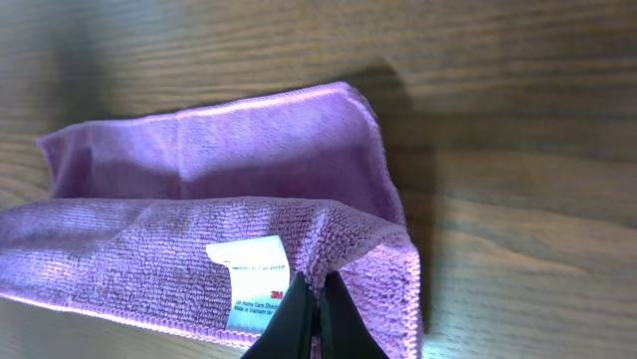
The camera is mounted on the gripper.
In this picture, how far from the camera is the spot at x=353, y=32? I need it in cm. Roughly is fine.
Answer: About 17 centimetres from the camera.
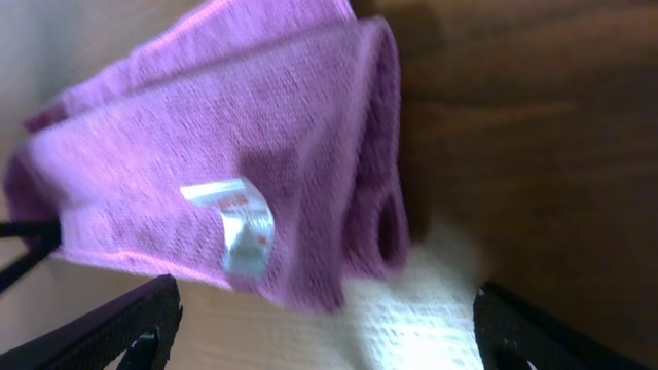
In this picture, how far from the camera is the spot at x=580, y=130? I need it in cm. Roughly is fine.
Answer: About 8 centimetres from the camera.
